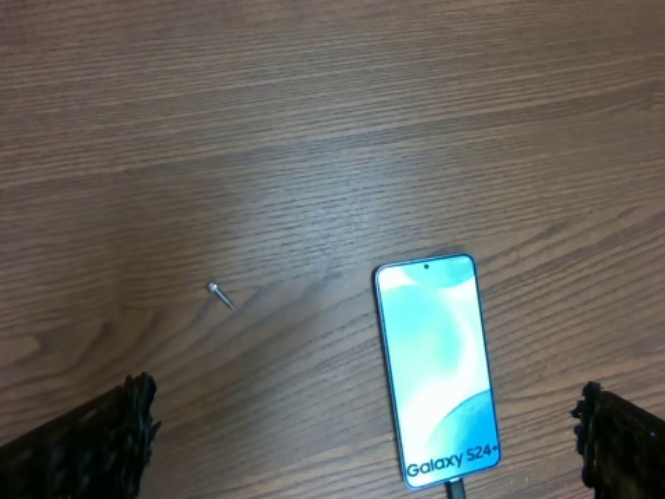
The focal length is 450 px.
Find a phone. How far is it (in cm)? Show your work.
Position in the image: (426, 289)
Edge pixels: (389, 378), (488, 363)
Size in the image = √((488 - 389)² + (378 - 363)²) = 100 px
Physical size ≈ 7.4 cm
Distance = focal length × physical size / size in the image = 450 × 7.4 / 100 = 33.3 cm
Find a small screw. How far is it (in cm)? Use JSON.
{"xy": [212, 284], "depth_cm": 29.0}
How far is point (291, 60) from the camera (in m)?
0.307
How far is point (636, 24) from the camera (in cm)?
37.8
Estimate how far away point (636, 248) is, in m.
0.372
